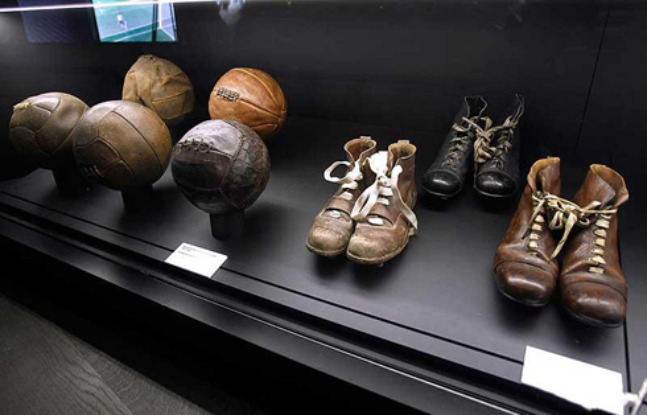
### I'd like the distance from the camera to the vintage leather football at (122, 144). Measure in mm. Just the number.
1129

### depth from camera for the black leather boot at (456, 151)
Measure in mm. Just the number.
1239

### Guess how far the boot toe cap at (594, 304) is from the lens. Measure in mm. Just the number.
830

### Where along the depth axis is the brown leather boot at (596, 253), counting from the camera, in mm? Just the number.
887

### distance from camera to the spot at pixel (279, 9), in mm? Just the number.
1648

